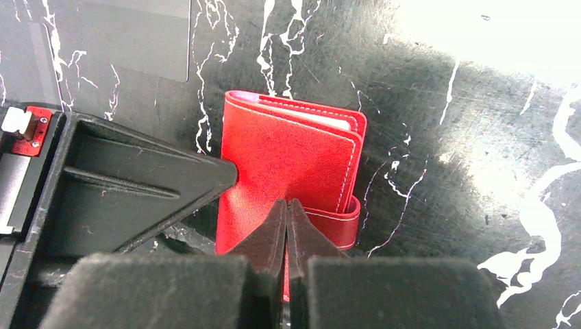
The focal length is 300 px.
| lens-to-spot at (37, 154) distance | 113 millimetres |
| camera-to-spot at (418, 307) distance | 30 millimetres |
| 3D dist the spot at (560, 186) to the spot at (314, 190) | 104 millimetres |
| range to the spot at (314, 190) | 149 millimetres |
| the spot at (294, 32) depth from viewpoint | 144 millimetres |
| depth at the spot at (523, 201) | 129 millimetres |
| the spot at (480, 181) depth (from camera) | 133 millimetres |
